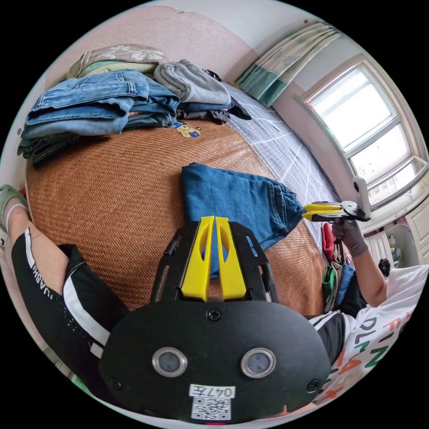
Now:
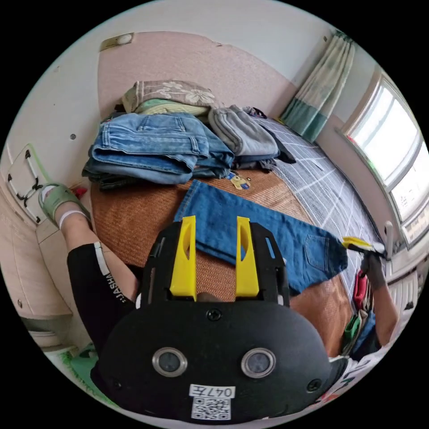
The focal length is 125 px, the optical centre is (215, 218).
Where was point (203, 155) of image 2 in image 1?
[141, 96]
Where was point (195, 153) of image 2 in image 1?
[131, 95]
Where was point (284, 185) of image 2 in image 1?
[239, 137]
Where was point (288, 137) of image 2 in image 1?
[243, 99]
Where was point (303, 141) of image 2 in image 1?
[259, 105]
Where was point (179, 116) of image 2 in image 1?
[121, 71]
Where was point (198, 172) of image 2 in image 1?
[136, 120]
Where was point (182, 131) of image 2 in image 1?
[121, 80]
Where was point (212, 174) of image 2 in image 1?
[154, 121]
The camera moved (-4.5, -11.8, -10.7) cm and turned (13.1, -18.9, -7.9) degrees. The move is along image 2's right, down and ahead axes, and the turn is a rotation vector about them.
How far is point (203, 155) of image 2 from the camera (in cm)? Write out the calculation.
Same point in image 1: (141, 96)
Lens distortion: too large to triangulate
Estimated depth ≈ 60.9 cm
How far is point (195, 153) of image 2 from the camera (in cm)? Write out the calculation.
Same point in image 1: (131, 95)
Lens distortion: too large to triangulate
Estimated depth ≈ 57.6 cm
